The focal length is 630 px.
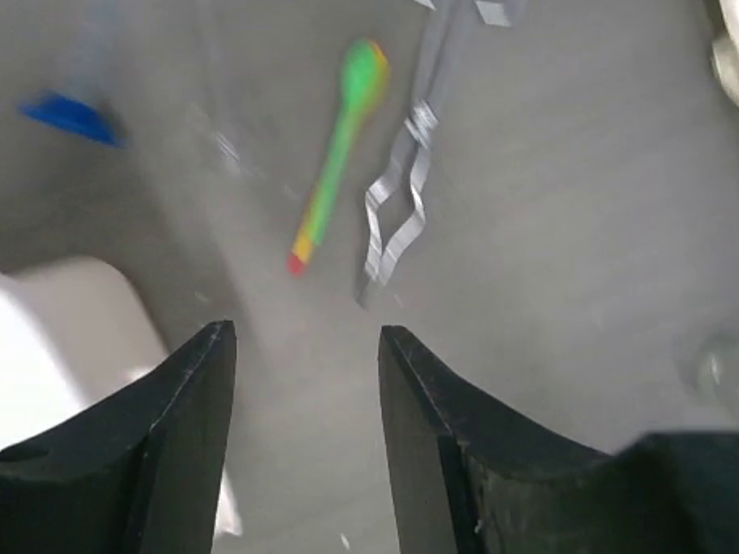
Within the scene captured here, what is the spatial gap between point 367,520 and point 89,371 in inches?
10.18

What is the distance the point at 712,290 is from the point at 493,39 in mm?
216

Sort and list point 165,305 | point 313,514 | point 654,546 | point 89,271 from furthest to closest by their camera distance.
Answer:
point 313,514 > point 165,305 > point 89,271 > point 654,546

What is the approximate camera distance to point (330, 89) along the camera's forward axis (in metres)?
0.381

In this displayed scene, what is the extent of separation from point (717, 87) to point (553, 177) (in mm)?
114

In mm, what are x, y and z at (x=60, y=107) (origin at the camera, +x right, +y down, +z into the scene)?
(-170, -93, 331)

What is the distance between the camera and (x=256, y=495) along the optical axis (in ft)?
1.392

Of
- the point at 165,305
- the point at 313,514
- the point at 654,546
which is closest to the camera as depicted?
the point at 654,546

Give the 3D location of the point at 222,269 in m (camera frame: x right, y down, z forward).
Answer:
(-0.093, -0.005, 0.395)

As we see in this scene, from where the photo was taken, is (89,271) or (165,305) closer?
(89,271)

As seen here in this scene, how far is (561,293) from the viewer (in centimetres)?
41.8

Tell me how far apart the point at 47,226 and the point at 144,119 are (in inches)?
3.58

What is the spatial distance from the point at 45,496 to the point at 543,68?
39.6 cm

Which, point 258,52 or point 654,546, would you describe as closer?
point 654,546

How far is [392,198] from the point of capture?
0.396m

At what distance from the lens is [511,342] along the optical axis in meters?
0.421

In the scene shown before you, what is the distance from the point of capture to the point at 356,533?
0.436m

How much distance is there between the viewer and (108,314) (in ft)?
1.063

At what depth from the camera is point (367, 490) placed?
0.431 metres

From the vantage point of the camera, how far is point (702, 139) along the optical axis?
0.409m

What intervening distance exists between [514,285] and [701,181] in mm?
134

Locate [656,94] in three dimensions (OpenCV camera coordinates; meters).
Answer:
(0.176, -0.113, 0.401)

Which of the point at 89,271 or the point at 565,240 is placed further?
the point at 565,240
